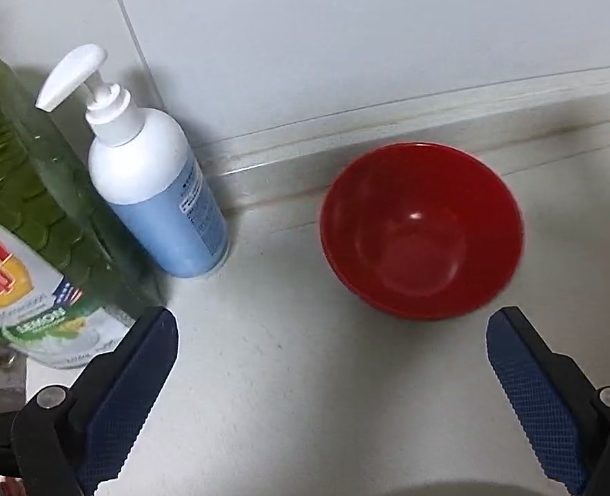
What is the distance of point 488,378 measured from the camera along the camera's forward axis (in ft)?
0.811

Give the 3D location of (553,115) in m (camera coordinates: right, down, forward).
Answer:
(0.218, -0.112, 0.313)

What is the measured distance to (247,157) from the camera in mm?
301

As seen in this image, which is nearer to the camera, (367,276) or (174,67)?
(174,67)

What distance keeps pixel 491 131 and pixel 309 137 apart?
15.3cm

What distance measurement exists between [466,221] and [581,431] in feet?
0.727

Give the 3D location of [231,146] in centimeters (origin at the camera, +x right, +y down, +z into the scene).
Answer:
(-5.3, -7.1, 29.4)

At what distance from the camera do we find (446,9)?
22.6cm

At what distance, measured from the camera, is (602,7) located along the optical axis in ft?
0.762

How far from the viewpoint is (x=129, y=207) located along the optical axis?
0.213 m

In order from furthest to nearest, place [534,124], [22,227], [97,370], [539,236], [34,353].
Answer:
[534,124], [539,236], [34,353], [22,227], [97,370]

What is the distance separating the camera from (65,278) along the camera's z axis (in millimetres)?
191

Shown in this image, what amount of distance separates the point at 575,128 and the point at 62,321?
44.2 centimetres

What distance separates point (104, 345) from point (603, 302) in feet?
1.149

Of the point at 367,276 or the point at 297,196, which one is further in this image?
the point at 297,196

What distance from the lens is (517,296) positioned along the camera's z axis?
271 mm

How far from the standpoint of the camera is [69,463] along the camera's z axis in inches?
2.35

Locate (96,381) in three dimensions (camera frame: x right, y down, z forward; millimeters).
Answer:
(-45, 30, 81)

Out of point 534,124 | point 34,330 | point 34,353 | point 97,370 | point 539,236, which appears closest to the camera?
point 97,370

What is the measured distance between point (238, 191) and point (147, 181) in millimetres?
115

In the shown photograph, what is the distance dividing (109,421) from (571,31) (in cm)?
36.5

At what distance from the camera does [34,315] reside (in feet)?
0.641

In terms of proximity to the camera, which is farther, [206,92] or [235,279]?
[235,279]
